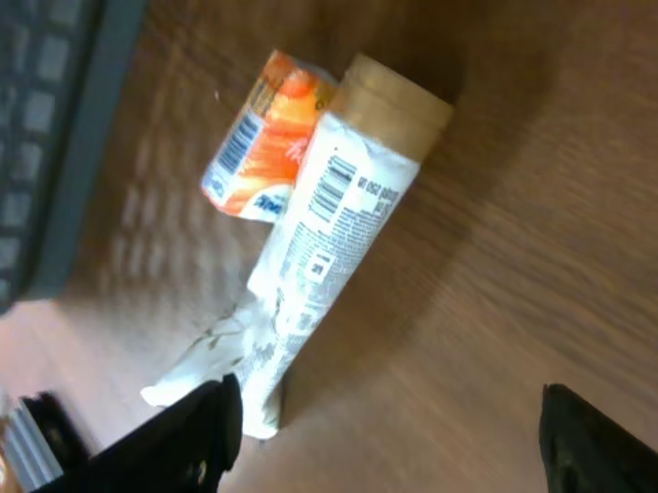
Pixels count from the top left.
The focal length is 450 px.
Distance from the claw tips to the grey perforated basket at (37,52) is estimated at 31.8 centimeters.
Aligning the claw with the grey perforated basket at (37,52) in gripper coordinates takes 21.4 centimeters left and 6.6 centimeters up.
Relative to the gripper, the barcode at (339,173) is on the left.
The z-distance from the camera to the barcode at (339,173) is 17.9 centimeters.
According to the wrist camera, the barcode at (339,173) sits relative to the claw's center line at 2.3 centimeters up.
